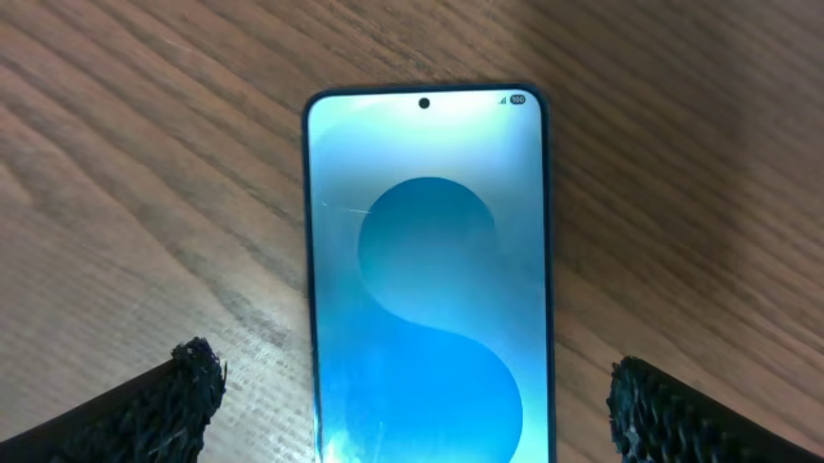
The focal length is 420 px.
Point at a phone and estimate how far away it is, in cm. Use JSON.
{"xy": [428, 154], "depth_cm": 12.5}
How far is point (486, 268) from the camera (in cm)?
12.8
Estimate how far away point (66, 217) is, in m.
0.132
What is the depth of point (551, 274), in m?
0.130
